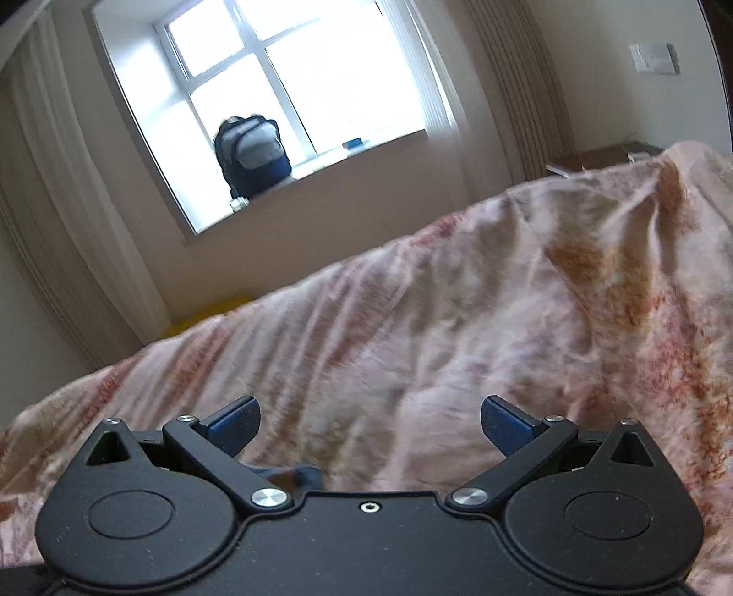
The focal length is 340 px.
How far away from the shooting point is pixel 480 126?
1.189 m

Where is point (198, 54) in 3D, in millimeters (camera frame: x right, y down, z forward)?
(-1135, -1736, 1556)

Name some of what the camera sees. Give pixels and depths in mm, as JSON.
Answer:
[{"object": "dark backpack", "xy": [252, 156], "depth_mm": 1459}]

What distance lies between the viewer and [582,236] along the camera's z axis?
0.973 feet

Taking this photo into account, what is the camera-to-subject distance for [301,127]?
71.64 inches

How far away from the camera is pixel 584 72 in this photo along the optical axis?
2.640 feet

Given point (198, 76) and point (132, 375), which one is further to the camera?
point (198, 76)

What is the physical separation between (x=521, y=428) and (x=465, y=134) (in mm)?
1415

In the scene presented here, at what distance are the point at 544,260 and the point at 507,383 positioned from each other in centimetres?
13.4

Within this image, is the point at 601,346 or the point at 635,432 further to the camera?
the point at 601,346

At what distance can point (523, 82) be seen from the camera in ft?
3.382

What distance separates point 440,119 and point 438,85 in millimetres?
150

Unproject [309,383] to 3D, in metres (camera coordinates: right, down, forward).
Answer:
(-0.058, 0.062, 0.320)

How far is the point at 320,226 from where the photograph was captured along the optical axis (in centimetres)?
158.1

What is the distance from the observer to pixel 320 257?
1660mm

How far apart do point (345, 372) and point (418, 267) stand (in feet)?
0.453

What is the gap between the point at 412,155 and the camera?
1.401 m

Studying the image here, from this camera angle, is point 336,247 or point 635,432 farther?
point 336,247
